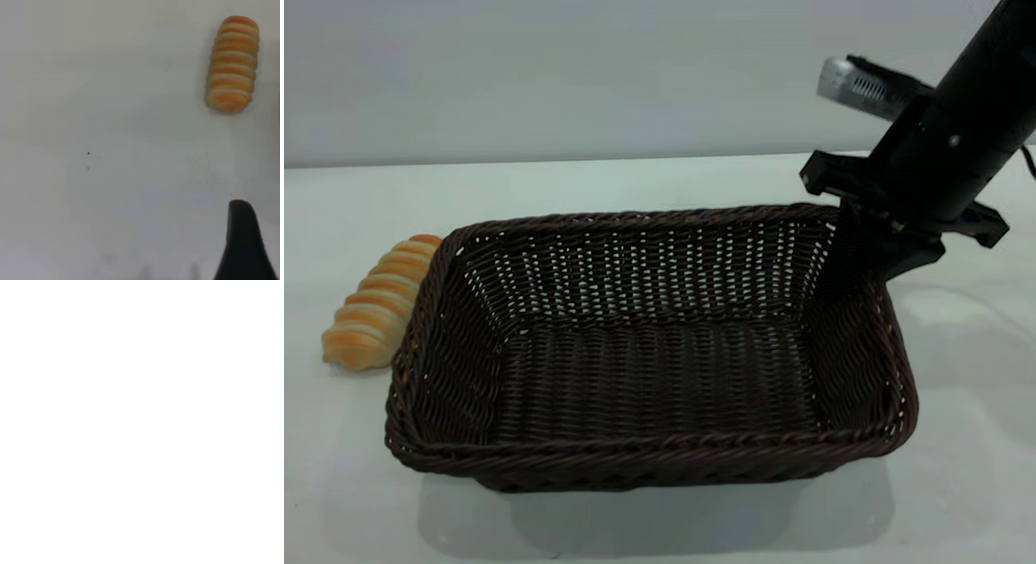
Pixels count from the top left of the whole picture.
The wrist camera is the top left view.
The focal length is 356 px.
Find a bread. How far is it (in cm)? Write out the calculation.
Position in the image: (233, 63)
Opposite edges: (226, 112), (240, 16)
Size in the image = sqrt((240 - 226)^2 + (112 - 16)^2) = 97 px
Physical size: about 13.5 cm
Distance from the camera = focal length * physical size / size in the image = 356 * 13.5 / 97 = 49.5 cm
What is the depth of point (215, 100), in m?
0.47
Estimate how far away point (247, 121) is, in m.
0.49
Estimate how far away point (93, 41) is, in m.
0.53
